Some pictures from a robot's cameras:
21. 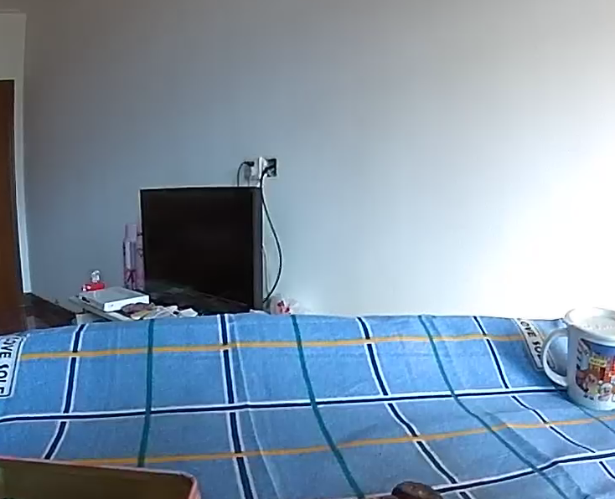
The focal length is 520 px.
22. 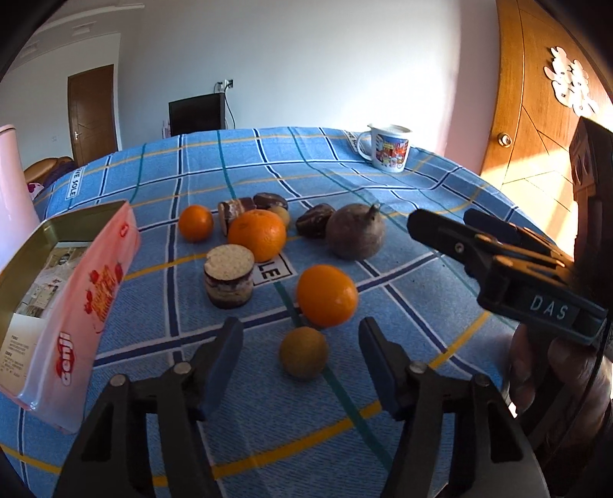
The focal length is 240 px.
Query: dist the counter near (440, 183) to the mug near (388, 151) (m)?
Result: 0.13 m
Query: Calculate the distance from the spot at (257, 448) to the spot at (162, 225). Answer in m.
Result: 0.23 m
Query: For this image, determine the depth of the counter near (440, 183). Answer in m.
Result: 0.39 m
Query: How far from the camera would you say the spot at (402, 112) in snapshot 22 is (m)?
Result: 0.91 m
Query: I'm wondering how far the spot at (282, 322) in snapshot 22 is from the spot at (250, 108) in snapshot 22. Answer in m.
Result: 1.67 m
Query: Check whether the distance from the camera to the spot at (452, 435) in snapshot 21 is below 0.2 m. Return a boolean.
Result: false
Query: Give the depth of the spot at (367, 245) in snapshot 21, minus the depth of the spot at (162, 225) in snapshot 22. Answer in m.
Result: 1.43 m
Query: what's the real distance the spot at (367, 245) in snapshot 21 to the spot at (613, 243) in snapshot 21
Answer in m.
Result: 0.78 m
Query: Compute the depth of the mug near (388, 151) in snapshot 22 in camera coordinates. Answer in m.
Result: 0.42 m
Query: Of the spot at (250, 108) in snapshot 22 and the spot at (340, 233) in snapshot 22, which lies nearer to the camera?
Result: the spot at (340, 233) in snapshot 22
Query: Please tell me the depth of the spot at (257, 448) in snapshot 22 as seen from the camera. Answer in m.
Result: 0.08 m
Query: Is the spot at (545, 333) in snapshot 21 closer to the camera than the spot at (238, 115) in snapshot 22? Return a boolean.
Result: true
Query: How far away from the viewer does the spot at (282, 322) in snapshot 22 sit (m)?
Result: 0.14 m
